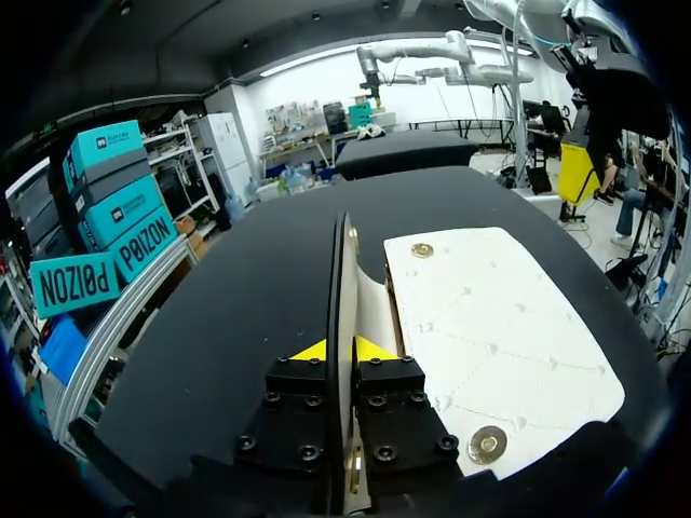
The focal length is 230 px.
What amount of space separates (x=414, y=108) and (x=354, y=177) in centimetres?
397.2

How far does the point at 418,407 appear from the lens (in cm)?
6.0

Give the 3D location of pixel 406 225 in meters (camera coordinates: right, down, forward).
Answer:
(0.096, -0.050, 0.346)

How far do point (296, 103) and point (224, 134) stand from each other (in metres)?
1.761

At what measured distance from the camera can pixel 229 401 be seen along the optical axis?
0.157 m

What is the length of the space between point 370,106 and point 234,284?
4.582 m

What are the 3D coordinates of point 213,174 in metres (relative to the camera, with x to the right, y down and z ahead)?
(-2.248, -1.410, 3.252)

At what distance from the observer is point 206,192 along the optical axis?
10.196 feet

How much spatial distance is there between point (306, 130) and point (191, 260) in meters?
4.500

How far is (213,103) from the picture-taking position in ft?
11.478

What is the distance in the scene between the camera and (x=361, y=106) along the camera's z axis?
3.767 metres

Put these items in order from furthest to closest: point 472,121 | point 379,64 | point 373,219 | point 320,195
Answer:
1. point 472,121
2. point 379,64
3. point 320,195
4. point 373,219

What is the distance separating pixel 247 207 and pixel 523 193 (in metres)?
4.086

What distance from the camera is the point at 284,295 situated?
0.273 metres

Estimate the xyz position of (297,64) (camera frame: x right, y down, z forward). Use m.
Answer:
(-1.021, -4.132, 3.522)

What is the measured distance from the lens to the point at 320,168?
4.220 metres

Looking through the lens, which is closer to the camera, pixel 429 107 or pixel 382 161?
pixel 382 161

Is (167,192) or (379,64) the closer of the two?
(379,64)

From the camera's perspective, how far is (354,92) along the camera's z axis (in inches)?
153.07

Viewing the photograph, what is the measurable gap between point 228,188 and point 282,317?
154.40 inches

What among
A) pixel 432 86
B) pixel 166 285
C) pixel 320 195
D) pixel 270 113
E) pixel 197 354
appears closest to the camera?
pixel 197 354

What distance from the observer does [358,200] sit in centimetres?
48.8
